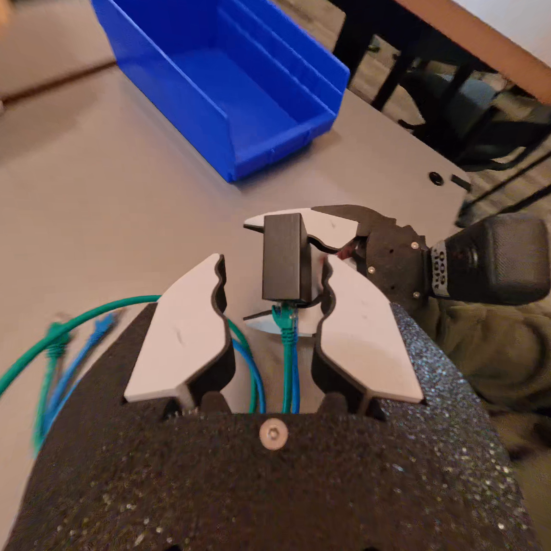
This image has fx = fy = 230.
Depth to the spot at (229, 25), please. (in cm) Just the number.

39.0

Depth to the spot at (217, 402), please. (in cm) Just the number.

5.8

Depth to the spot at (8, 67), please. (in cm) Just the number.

31.1

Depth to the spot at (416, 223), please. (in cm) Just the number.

38.4

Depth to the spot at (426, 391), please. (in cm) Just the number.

6.1

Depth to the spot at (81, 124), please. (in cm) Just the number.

30.5

